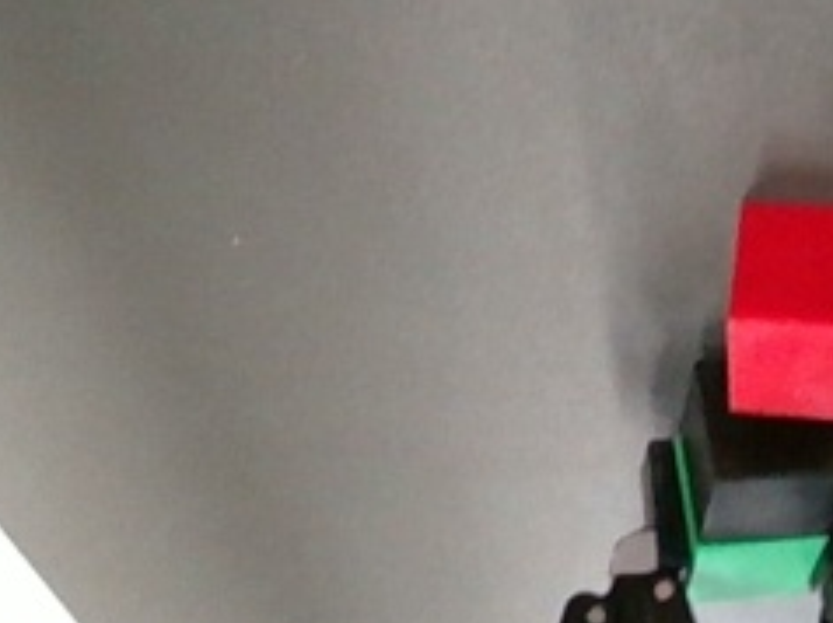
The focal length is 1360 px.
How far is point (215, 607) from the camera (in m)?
0.530
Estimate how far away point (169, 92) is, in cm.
31.3
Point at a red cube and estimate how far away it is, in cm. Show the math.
Position in the image: (810, 288)
Endpoints: (808, 418), (816, 208)
Apparent size = √((816 − 808)² + (418 − 208)²) = 210 px
Real size ≈ 4.6 cm
Depth = focal length × real size / apparent size = 1360 × 4.6 / 210 = 29.8 cm
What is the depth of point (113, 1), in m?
0.294
